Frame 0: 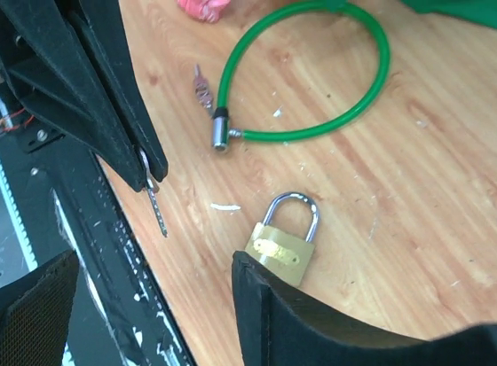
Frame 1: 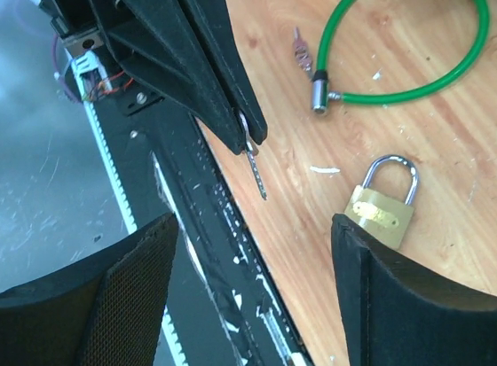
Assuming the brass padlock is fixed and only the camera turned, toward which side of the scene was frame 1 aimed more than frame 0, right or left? left
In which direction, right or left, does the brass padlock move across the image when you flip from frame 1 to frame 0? left
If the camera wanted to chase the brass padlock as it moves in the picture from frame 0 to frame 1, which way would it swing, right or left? right
